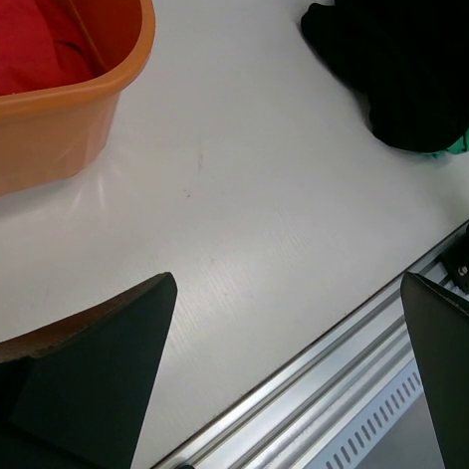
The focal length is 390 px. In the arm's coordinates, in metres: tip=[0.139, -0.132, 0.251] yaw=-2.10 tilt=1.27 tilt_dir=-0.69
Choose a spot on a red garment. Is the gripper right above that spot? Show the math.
Red garment: at (26, 45)
Going straight down, the gripper lands at: (167, 336)
Gap right in the picture ≈ -0.138 m
Gap up in the picture ≈ 0.190 m
Picture right, in the arm's axes = (cos(yaw), sin(yaw)) = (cos(-2.10), sin(-2.10)) = (-0.505, -0.863)
Picture up, in the arm's axes = (-sin(yaw), cos(yaw)) = (0.863, -0.505)
Move = gap right · picture right + gap up · picture up = -0.138 · (-0.505, -0.863) + 0.190 · (0.863, -0.505) = (0.234, 0.023) m
Target = tip + move = (0.139, -0.132) + (0.234, 0.023) = (0.373, -0.109) m
Distance to move = √(0.234² + 0.023²) = 0.235 m
Lined up (within 0.02 m)? 0.235 ≥ 0.02, so no
